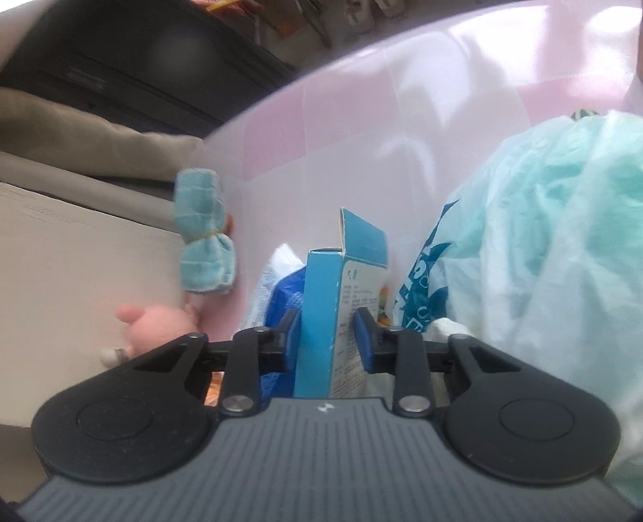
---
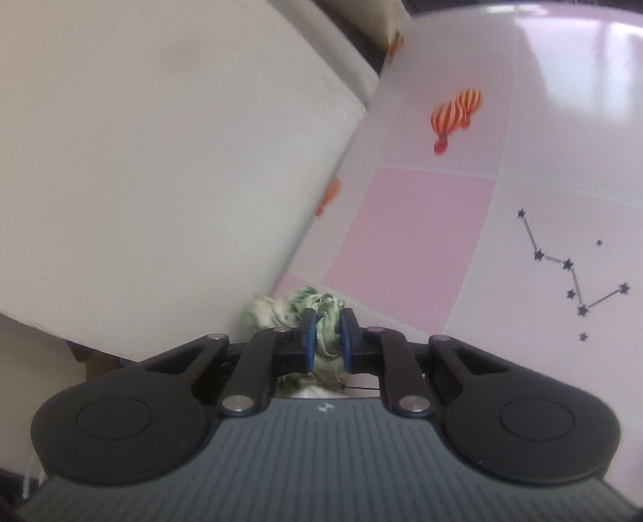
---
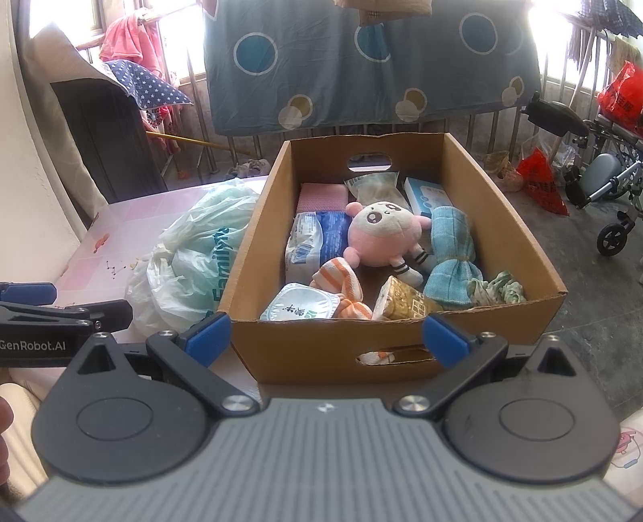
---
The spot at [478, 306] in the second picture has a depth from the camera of 14.7 centimetres.
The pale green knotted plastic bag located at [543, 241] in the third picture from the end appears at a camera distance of 9.7 centimetres.
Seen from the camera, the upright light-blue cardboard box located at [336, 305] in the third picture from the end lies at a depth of 12.1 centimetres.
